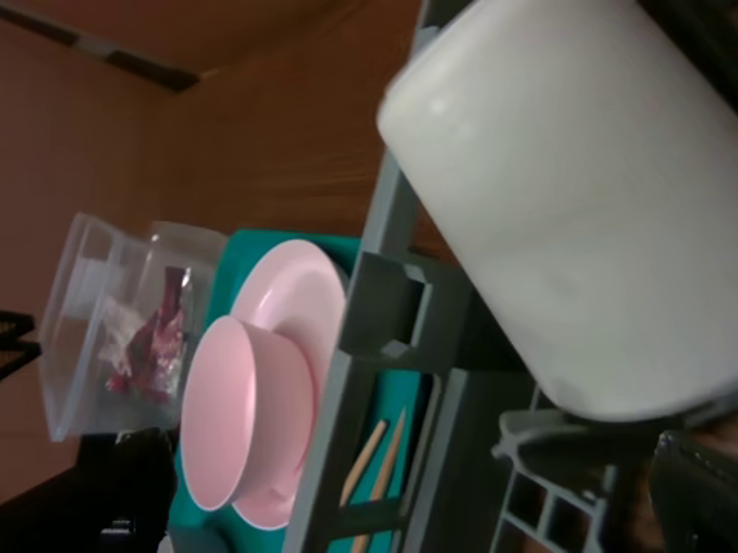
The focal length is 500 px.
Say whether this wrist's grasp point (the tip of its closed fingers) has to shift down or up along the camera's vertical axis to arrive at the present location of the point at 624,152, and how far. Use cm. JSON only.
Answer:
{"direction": "up", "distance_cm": 5.9}

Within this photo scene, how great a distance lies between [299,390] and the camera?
309 mm

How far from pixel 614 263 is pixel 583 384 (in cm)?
3.2

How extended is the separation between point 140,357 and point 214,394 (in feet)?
0.580

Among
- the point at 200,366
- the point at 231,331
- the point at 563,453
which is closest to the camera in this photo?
the point at 563,453

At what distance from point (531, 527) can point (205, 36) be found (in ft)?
2.107

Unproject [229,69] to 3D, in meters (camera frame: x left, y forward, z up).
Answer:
(0.170, 0.627, 0.255)

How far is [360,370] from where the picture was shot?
153 millimetres

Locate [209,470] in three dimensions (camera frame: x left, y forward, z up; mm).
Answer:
(108, 350, -133)

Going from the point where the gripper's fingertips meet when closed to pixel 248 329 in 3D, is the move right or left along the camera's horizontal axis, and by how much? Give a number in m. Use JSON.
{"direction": "left", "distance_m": 0.081}

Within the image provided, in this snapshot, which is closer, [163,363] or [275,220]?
[275,220]

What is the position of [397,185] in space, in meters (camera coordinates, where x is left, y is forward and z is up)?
(-0.009, 0.156, 0.029)

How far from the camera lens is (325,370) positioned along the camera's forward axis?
317 millimetres

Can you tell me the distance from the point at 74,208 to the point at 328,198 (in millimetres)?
734

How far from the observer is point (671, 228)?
9.5cm

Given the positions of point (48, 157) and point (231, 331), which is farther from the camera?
point (48, 157)

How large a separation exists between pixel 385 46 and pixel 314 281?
0.170 m

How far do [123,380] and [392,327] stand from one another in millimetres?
427

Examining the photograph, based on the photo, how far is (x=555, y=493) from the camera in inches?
6.97

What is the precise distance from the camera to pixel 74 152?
91.3 centimetres

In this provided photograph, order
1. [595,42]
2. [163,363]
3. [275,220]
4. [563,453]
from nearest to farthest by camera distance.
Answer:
1. [595,42]
2. [563,453]
3. [275,220]
4. [163,363]

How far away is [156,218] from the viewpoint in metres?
0.780

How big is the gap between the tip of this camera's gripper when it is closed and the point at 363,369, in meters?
0.060

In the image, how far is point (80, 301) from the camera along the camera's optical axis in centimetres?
68.3

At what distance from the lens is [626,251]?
100mm

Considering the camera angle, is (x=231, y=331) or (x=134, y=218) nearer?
(x=231, y=331)

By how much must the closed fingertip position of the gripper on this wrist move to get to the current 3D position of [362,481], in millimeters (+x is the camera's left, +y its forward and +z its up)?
(11, 180, -78)
